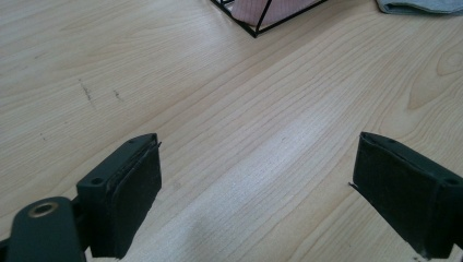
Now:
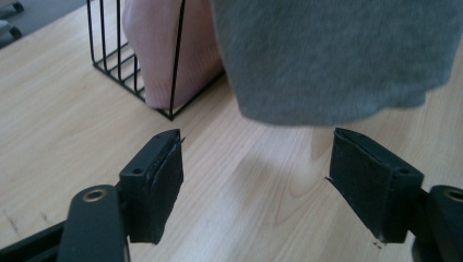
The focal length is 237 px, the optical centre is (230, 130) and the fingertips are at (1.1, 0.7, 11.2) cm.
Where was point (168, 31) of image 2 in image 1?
out of view
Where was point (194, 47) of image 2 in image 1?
out of view
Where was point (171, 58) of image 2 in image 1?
out of view
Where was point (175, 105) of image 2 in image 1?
[264, 23]
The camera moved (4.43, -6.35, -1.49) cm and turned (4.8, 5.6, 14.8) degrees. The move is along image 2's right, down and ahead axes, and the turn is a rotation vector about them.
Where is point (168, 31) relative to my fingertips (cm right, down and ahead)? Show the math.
Same point in image 1: out of view, so can't triangulate
Depth: about 19.9 cm
Right of the camera = (x - centre x) * depth / focal length = (168 - 230) * 19.9 / 237 = -5.2 cm
Down from the camera = (y - centre y) * depth / focal length = (31 - 130) * 19.9 / 237 = -8.3 cm
Offset = (right, down, depth) - fingertips = (-5.2, -8.3, 19.9) - (1.1, 0.7, 11.2) = (-6.3, -9.0, 8.7) cm
If I closed now, would that point be between the fingertips? no
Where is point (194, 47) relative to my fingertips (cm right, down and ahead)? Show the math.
Same point in image 1: out of view, so can't triangulate
Depth: about 24.1 cm
Right of the camera = (x - centre x) * depth / focal length = (194 - 230) * 24.1 / 237 = -3.7 cm
Down from the camera = (y - centre y) * depth / focal length = (47 - 130) * 24.1 / 237 = -8.4 cm
Offset = (right, down, depth) - fingertips = (-3.7, -8.4, 24.1) - (1.1, 0.7, 11.2) = (-4.8, -9.1, 12.9) cm
If I closed now, would that point be between the fingertips? no
